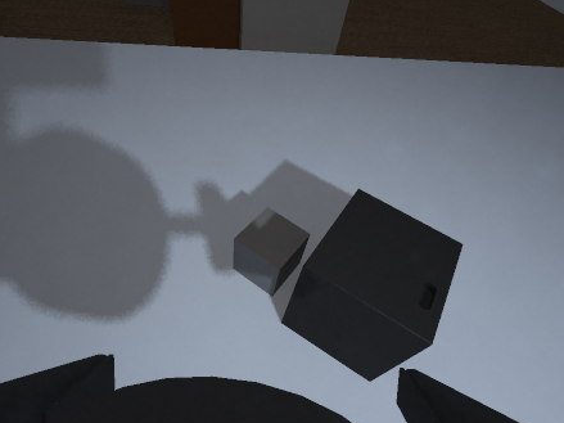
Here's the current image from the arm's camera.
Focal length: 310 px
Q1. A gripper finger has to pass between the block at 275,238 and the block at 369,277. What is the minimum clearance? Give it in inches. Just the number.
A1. 0.6

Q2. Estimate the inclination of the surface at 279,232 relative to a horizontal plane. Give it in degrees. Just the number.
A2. 0

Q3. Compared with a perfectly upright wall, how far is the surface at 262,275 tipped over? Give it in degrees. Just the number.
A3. 0

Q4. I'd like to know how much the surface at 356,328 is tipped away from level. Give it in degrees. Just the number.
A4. 90

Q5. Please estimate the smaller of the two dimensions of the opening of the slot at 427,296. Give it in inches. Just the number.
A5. 0.3

